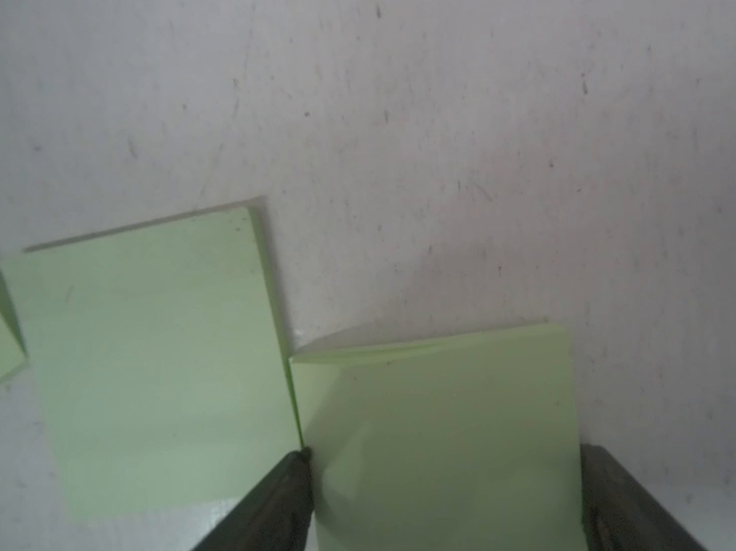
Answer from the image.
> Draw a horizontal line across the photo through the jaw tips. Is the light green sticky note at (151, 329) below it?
no
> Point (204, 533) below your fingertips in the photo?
yes
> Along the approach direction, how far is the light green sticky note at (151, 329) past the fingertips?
1.6 centimeters
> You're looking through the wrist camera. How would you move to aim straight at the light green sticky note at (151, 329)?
8.0 centimeters left / 3.0 centimeters up
